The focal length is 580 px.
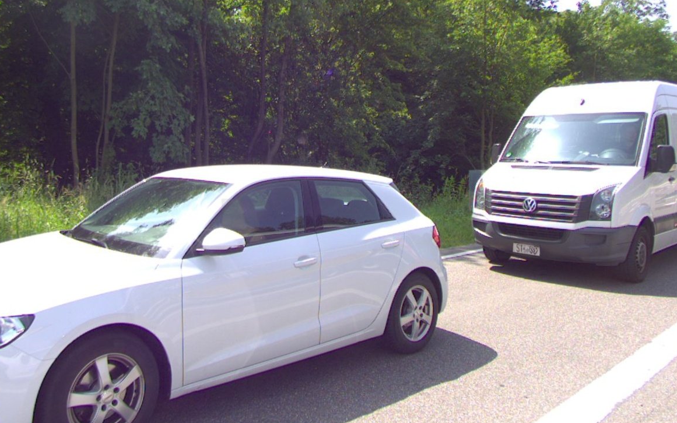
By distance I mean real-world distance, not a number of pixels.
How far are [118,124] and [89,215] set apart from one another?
875cm

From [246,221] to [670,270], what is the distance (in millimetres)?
6721

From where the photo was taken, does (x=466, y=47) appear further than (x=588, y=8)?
No

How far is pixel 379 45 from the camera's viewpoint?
1968 centimetres

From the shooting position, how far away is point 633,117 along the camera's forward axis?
27.1 ft

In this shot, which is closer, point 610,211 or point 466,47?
point 610,211

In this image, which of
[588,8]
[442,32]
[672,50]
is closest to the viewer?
[442,32]

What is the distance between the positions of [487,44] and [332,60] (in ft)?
37.9

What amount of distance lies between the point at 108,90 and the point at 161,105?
179cm

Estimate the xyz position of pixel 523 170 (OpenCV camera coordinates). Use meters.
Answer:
(2.40, -0.55, 8.18)

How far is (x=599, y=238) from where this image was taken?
7377mm

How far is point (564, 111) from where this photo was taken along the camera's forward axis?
882 cm

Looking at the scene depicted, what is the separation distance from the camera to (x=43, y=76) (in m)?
15.4

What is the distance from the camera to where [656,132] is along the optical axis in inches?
317

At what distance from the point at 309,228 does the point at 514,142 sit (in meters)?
5.04

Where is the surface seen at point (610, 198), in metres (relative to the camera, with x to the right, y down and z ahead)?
(3.15, -0.18, 7.47)

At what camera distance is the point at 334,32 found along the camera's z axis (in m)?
18.6

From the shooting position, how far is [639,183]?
7.63 meters

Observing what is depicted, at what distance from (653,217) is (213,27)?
791cm

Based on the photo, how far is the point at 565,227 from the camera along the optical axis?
300 inches

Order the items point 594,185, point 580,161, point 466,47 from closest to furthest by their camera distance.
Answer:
point 594,185 < point 580,161 < point 466,47

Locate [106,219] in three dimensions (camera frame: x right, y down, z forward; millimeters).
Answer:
(-1721, 69, 4119)

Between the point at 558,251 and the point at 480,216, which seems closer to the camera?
the point at 558,251
